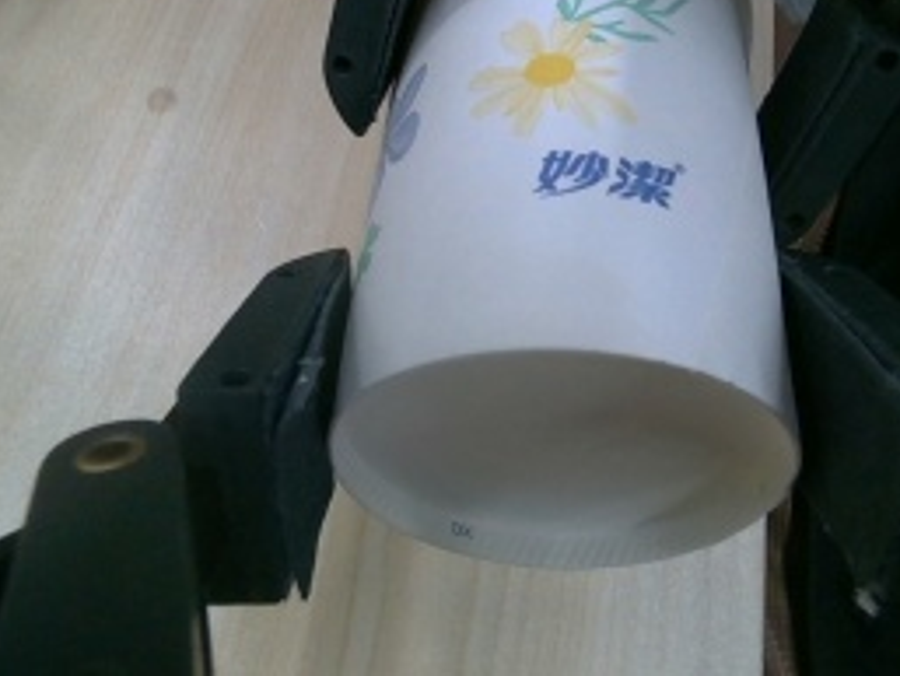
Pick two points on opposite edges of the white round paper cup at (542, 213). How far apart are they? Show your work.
Physical size ≈ 4.2 cm
Endpoints: (372, 213), (768, 213)
Size in pixels = 768 − 372 = 396 px
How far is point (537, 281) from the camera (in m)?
0.065
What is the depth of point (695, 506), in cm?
8.0
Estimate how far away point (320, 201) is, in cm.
16.8
